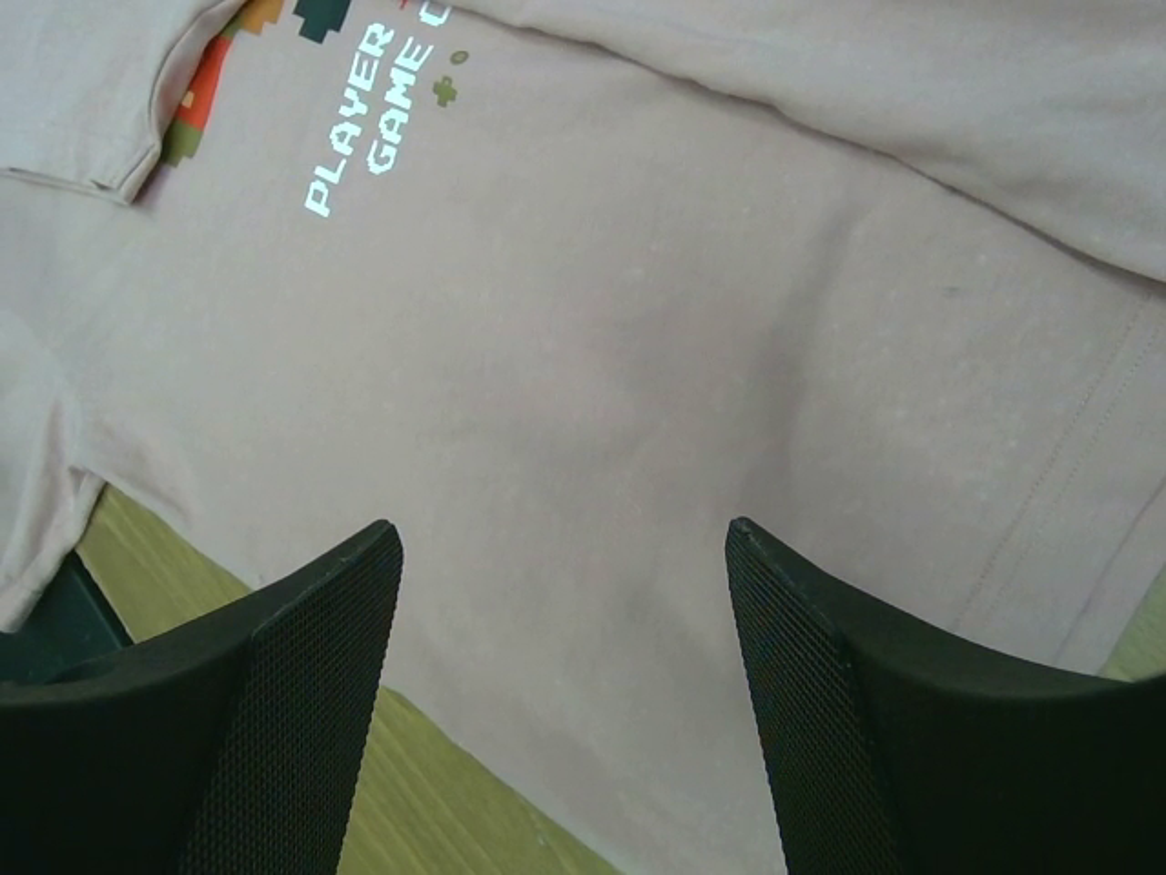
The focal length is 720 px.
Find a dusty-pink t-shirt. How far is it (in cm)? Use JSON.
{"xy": [729, 329], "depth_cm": 23.8}
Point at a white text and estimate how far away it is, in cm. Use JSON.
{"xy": [383, 161], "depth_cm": 28.5}
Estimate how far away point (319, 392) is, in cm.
29.9
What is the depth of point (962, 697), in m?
0.058
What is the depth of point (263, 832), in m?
0.089
